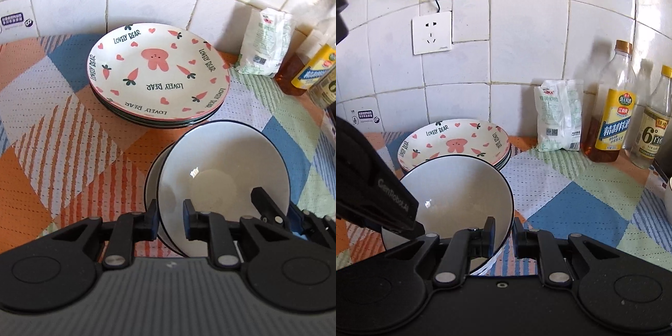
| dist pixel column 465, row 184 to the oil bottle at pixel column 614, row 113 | 31.2 cm. |
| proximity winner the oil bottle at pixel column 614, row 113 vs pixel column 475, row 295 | Pixel column 475, row 295. |
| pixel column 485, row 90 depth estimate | 39.4 cm. |
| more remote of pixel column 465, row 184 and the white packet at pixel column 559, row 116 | The white packet at pixel column 559, row 116. |
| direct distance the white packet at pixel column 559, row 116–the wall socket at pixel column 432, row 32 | 31.9 cm. |
